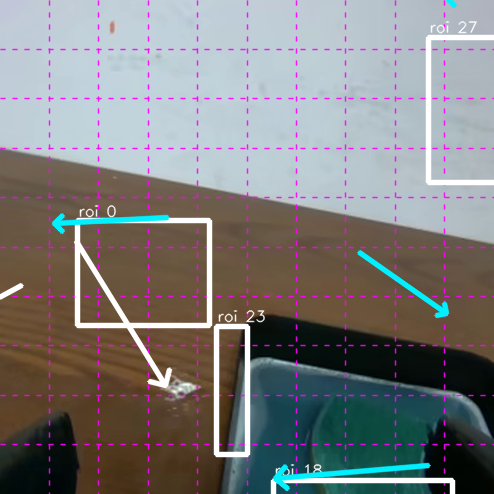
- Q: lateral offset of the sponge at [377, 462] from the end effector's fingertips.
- It comes to 6.7 centimeters to the right.
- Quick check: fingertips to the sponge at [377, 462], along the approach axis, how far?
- 11.8 centimeters ahead.
